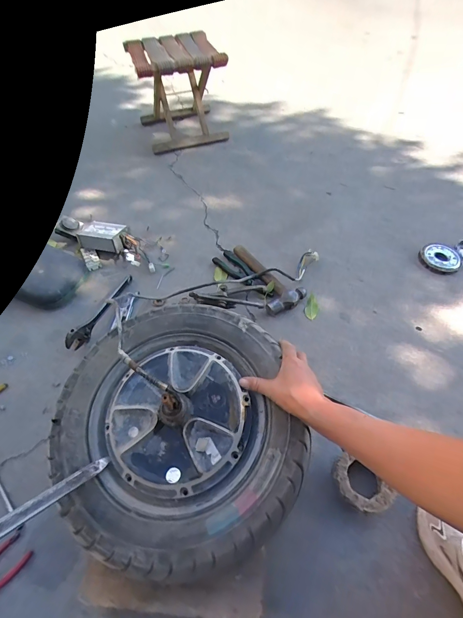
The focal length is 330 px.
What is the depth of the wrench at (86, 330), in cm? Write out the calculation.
Opposite edges: (65, 345), (132, 281)
Real size across the line of sight ≈ 22.3 cm
Apparent size = √((132 - 65)² + (345 - 281)²) = 93 px
Distance from the camera = focal length × real size / apparent size = 330 × 22.3 / 93 = 79.1 cm
